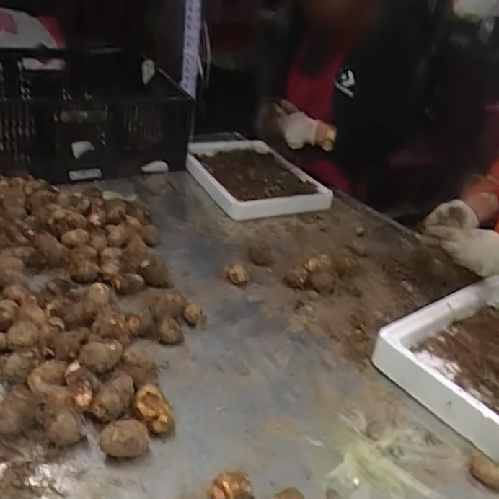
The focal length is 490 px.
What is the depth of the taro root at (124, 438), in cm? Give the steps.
Opposite edges: (99, 438), (149, 438)
Real span: about 6.1 cm
Apparent span = 149 - 99 = 50 px
Depth = focal length * real span / apparent span = 490 * 6.1 / 50 = 59.8 cm
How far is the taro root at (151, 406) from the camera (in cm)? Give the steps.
Opposite edges: (138, 389), (169, 434)
Real span: about 7.1 cm
Apparent span = sqrt((169 - 138)^2 + (434 - 389)^2) = 55 px
Depth = focal length * real span / apparent span = 490 * 7.1 / 55 = 63.3 cm
